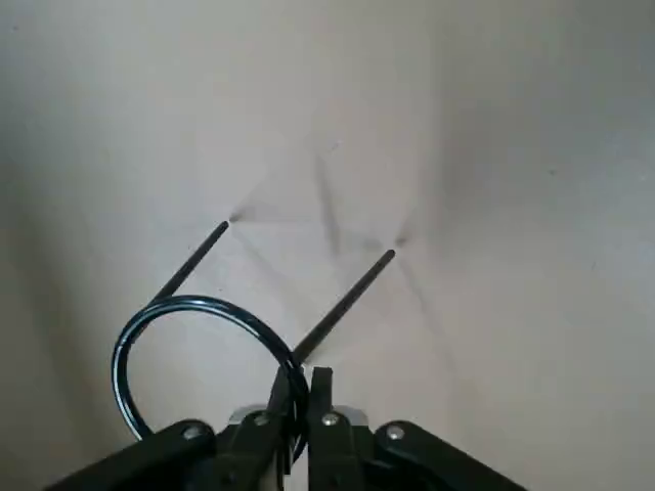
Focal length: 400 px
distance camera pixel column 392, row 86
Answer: It's roughly 23.3 cm from the lens.
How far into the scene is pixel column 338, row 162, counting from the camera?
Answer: 25.0 cm.
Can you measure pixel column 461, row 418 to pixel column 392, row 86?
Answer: That's roughly 22.7 cm.
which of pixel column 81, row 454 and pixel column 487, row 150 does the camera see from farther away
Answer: That's pixel column 81, row 454.
